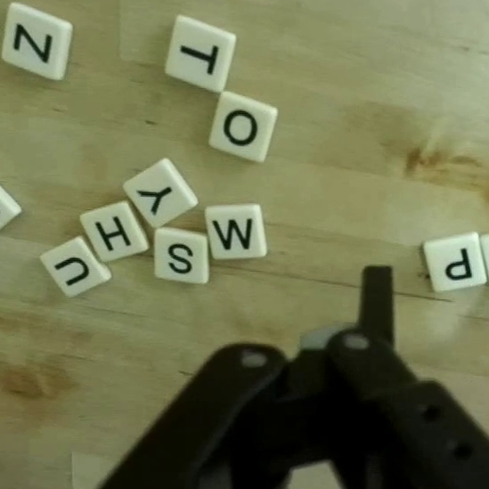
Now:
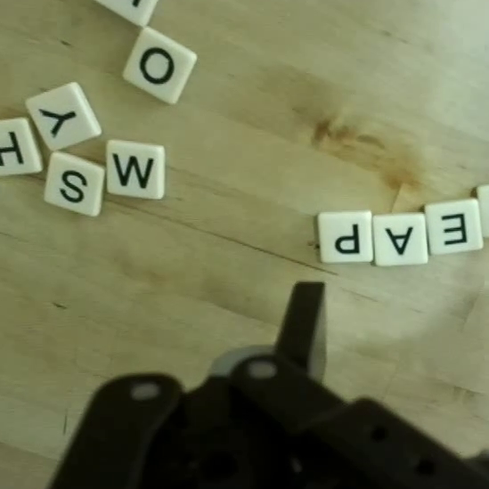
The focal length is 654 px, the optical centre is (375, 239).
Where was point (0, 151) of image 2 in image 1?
[107, 237]
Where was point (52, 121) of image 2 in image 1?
[150, 200]
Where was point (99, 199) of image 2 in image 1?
[206, 266]
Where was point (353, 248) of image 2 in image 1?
[464, 272]
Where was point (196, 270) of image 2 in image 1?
[310, 319]
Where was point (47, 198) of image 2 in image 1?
[158, 273]
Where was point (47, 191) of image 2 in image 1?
[157, 266]
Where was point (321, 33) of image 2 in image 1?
[397, 62]
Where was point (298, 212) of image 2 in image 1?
[402, 245]
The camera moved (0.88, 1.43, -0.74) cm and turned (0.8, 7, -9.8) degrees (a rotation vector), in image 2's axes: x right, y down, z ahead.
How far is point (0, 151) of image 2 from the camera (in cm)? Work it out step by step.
Same point in image 1: (107, 237)
Lens distortion: small
With the camera's turn undone = (107, 237) rotated by (-0.8, -7, 9.8) degrees = (13, 191)
Shift in y = 191 - 151 = 40 px
Pixels from centre = 191 - 239 = -48 px
Depth = (focal length * move down - pixels from centre * move ahead) / shift = (654 * 1.43 - (-48) * (-0.74)) / 40 = (935.22 - 35.52) / 40 = 899.7 / 40 = 22.5 cm
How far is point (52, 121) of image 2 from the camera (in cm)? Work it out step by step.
Same point in image 1: (150, 200)
Lens distortion: small
With the camera's turn undone = (150, 200) rotated by (-0.8, -7, 9.8) degrees = (67, 161)
Shift in y = 161 - 121 = 40 px
Pixels from centre = 161 - 239 = -78 px
Depth = (focal length * move down - pixels from centre * move ahead) / shift = (654 * 1.43 - (-78) * (-0.74)) / 40 = (935.22 - 57.72) / 40 = 877.5 / 40 = 21.9 cm
